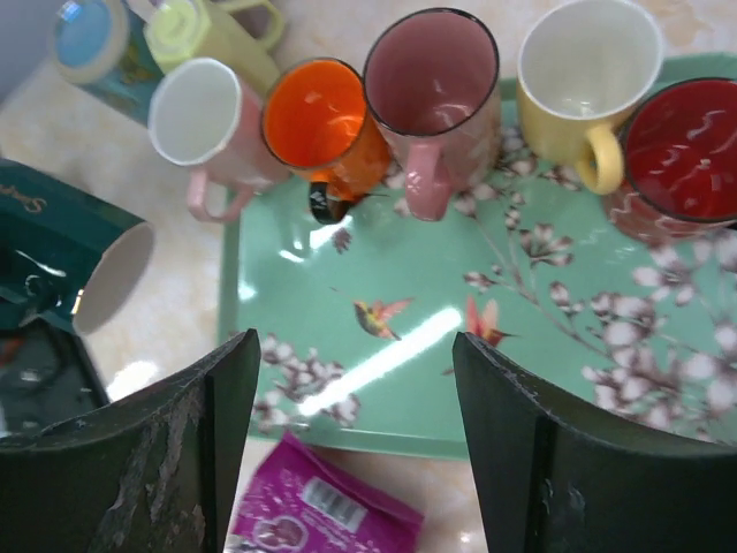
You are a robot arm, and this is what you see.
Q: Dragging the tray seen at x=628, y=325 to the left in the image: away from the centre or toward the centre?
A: Toward the centre
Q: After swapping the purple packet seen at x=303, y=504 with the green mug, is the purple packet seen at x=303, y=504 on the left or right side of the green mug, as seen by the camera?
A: Left
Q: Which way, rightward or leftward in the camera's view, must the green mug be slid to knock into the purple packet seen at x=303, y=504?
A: Rightward
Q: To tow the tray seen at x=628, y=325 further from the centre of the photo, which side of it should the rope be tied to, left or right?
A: Right
